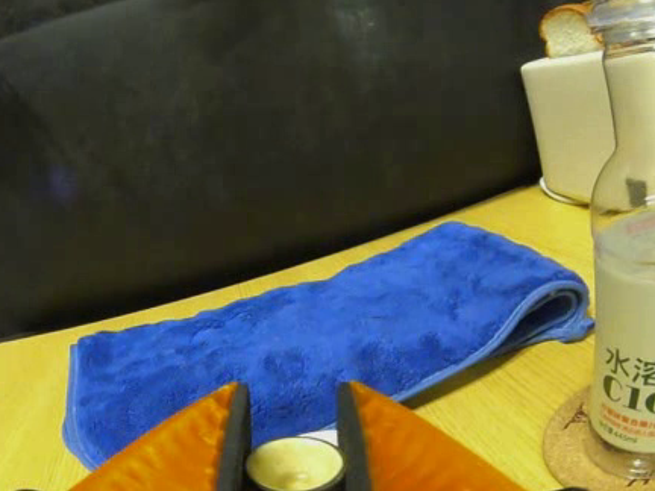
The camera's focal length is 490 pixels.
For this image, determine the depth of the lid knob seen at (296,467).
Answer:
4.4 in
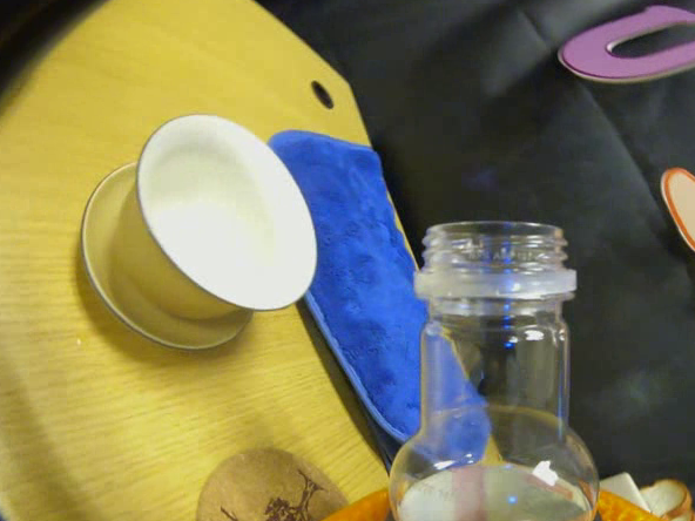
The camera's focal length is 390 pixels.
For this image, determine the depth of the blue cloth seen at (358,278).
Answer:
11.7 in
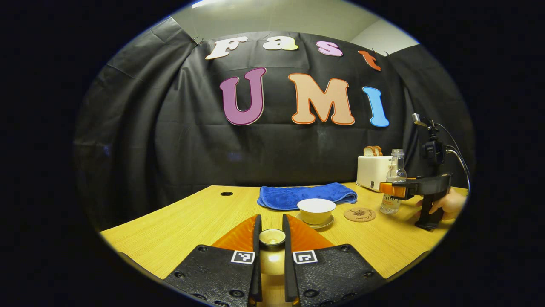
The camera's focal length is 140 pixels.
For this image, determine the depth of the round cork coaster seen at (360,214).
Answer:
10.5 in
